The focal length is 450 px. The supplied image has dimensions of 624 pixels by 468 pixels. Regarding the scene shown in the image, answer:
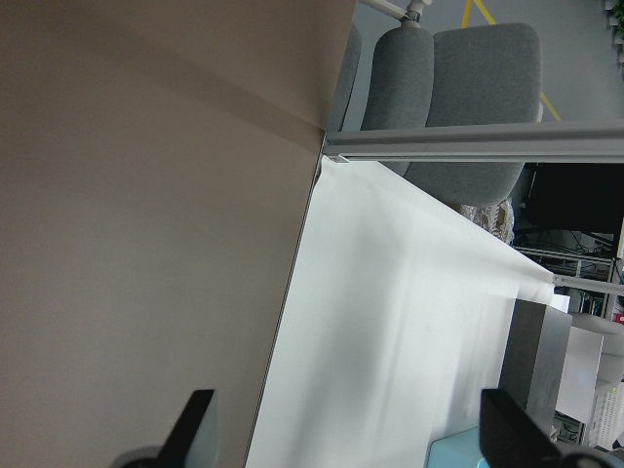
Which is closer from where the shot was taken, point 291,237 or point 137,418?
point 137,418

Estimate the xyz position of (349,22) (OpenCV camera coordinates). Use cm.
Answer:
(4.8, -27.6, 59.3)

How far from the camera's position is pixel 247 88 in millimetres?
497

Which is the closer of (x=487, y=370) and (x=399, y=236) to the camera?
(x=399, y=236)

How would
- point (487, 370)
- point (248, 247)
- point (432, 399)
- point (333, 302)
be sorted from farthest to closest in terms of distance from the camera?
1. point (487, 370)
2. point (432, 399)
3. point (333, 302)
4. point (248, 247)

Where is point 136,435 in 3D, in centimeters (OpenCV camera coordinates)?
(-17.4, 20.0, 44.4)

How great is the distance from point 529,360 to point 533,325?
0.09m

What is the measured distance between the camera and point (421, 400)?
87.2 centimetres

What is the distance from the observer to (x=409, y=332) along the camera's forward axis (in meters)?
0.81

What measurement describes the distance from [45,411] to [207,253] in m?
0.20

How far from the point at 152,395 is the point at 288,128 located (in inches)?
12.99

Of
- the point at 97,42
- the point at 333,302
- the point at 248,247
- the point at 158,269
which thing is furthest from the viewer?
the point at 333,302

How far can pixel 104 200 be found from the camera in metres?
0.40

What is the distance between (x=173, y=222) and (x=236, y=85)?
0.538ft

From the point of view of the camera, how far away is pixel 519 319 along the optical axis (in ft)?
3.96

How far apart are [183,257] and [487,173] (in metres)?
0.73

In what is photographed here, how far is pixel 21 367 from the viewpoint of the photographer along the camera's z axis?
0.36m

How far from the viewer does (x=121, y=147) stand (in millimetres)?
405

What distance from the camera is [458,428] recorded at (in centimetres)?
101.7

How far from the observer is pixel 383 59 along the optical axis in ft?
3.59

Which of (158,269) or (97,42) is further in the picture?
(158,269)

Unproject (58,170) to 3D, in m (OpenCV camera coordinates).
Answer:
(-0.210, -0.051, 0.370)

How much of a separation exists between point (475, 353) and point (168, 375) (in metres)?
0.79
